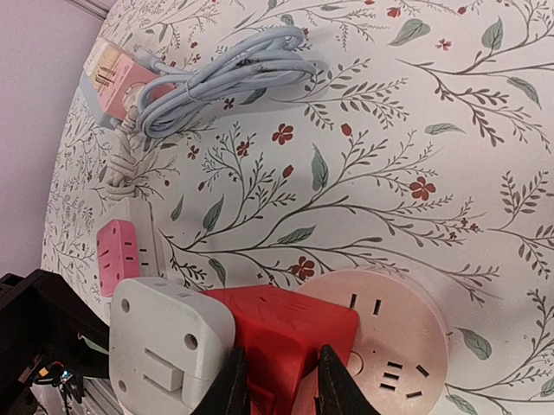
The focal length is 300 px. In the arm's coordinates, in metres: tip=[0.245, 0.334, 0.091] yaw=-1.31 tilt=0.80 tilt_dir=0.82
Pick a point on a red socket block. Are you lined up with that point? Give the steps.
Red socket block: pixel (286, 326)
Where the gripper would land if lowered vertically: (281, 358)
Gap right in the picture ≈ 0.001 m
Gap up in the picture ≈ 0.012 m
Picture right, in the arm's axes = (cos(yaw), sin(yaw)) = (cos(-1.31), sin(-1.31)) = (0.258, -0.966)
Picture up, in the arm's axes = (-sin(yaw), cos(yaw)) = (0.966, 0.258)
Move = gap right * picture right + gap up * picture up = 0.001 * (0.258, -0.966) + 0.012 * (0.966, 0.258) = (0.012, 0.002) m
Target = tip + move = (0.245, 0.334) + (0.012, 0.002) = (0.257, 0.336) m
Distance to move = sqrt(0.012^2 + 0.002^2) = 0.012 m
Lined up (within 0.02 m)? 0.012 < 0.02, so yes
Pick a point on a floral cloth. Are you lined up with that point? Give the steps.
Floral cloth: pixel (404, 160)
Where the gripper would land if lowered vertically: (281, 358)
Gap right in the picture ≈ 0.041 m
Gap up in the picture ≈ 0.092 m
Picture right, in the arm's axes = (cos(yaw), sin(yaw)) = (cos(-1.31), sin(-1.31)) = (0.258, -0.966)
Picture up, in the arm's axes = (-sin(yaw), cos(yaw)) = (0.966, 0.258)
Move = gap right * picture right + gap up * picture up = 0.041 * (0.258, -0.966) + 0.092 * (0.966, 0.258) = (0.099, -0.016) m
Target = tip + move = (0.245, 0.334) + (0.099, -0.016) = (0.344, 0.318) m
Distance to move = sqrt(0.099^2 + (-0.016)^2) = 0.100 m
Lined up (within 0.02 m)? 0.100 >= 0.02, so no
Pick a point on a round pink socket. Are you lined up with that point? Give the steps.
Round pink socket: pixel (399, 356)
Where the gripper would land if lowered vertically: (281, 358)
Gap right in the picture ≈ 0.034 m
Gap up in the picture ≈ -0.013 m
Picture right, in the arm's axes = (cos(yaw), sin(yaw)) = (cos(-1.31), sin(-1.31)) = (0.258, -0.966)
Picture up, in the arm's axes = (-sin(yaw), cos(yaw)) = (0.966, 0.258)
Move = gap right * picture right + gap up * picture up = 0.034 * (0.258, -0.966) + (-0.013) * (0.966, 0.258) = (-0.004, -0.036) m
Target = tip + move = (0.245, 0.334) + (-0.004, -0.036) = (0.241, 0.298) m
Distance to move = sqrt((-0.004)^2 + (-0.036)^2) = 0.036 m
Lined up (within 0.02 m)? 0.036 >= 0.02, so no
